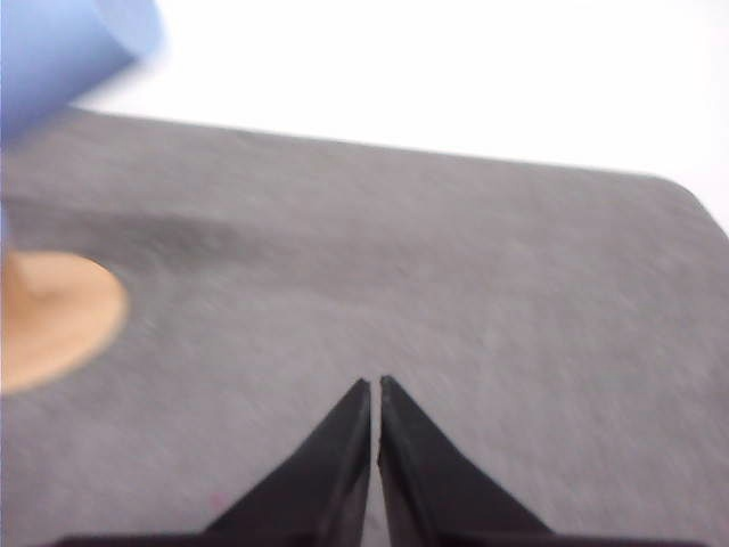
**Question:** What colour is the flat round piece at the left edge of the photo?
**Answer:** Light orange or tan

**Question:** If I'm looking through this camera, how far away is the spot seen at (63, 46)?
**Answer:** 238 millimetres

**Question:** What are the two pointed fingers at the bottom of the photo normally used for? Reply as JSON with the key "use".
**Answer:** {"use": "gripping and picking up objects"}

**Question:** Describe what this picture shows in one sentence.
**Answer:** Two dark gripper fingers point over a mostly bare grey surface, with a blurry blue rounded object and a tan round base partly in view on the left.

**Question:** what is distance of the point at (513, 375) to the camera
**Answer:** 400 millimetres

